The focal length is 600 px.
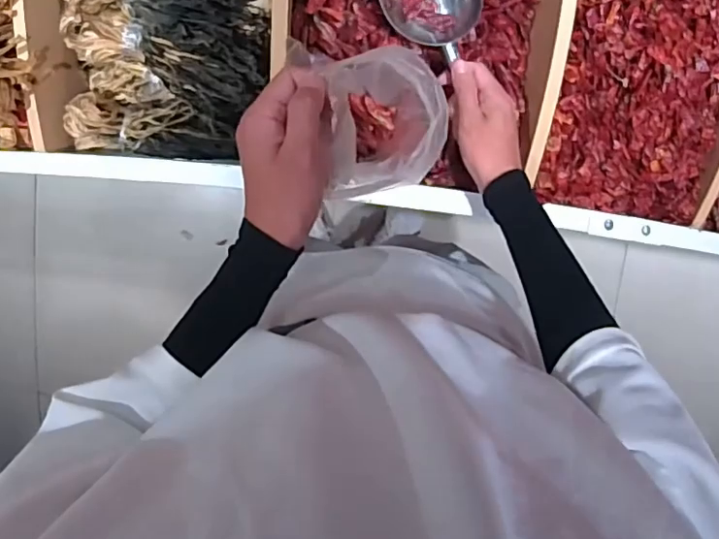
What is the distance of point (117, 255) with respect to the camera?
158.4 centimetres

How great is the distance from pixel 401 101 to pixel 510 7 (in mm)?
173

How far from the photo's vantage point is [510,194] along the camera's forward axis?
521 mm

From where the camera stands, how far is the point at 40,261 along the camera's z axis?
1.513m

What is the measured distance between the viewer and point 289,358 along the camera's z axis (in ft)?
1.233

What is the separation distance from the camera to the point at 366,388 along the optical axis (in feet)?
1.117

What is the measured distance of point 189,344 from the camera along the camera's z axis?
40.6 cm

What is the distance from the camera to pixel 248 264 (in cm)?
40.5

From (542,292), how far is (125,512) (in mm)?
367

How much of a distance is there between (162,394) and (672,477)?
0.351 metres

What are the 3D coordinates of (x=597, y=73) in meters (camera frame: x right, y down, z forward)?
(0.249, -0.198, 0.557)

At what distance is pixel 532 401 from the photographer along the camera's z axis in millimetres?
397

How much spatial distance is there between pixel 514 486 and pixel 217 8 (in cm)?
52.4

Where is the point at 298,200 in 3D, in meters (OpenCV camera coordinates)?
(-0.037, -0.043, 0.371)

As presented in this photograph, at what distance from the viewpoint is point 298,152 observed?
14.20 inches

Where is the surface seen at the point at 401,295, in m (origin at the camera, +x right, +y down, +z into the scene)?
(0.038, 0.023, 0.536)
